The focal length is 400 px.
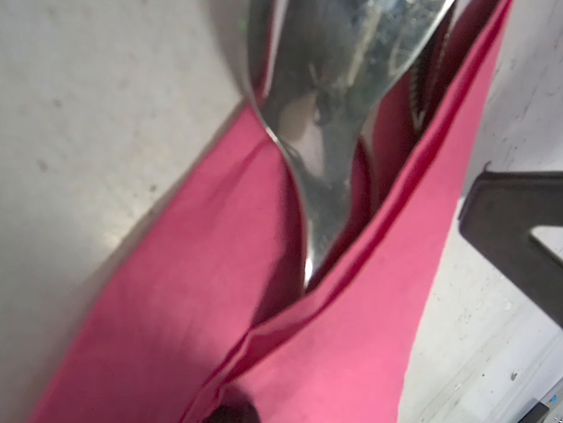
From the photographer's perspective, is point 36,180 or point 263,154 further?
point 263,154

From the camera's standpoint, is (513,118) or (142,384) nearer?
(142,384)

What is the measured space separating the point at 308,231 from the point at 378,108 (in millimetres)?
27

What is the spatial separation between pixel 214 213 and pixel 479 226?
80 mm

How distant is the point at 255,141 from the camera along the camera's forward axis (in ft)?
0.222

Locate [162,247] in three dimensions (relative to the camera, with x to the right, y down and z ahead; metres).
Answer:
(-0.020, 0.006, 0.064)

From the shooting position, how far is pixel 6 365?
0.186ft

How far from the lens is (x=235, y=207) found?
0.070 meters

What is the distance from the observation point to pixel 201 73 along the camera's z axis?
59 mm

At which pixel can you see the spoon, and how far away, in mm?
(355,7), 63 mm

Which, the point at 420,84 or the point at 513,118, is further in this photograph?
the point at 513,118

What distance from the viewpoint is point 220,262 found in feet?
0.237

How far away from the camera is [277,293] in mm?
84

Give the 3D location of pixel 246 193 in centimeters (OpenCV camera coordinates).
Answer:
(-0.7, -0.3, 7.0)

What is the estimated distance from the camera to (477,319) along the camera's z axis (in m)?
0.198

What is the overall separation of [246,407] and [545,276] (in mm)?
81

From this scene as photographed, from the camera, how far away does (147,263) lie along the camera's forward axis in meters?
0.063
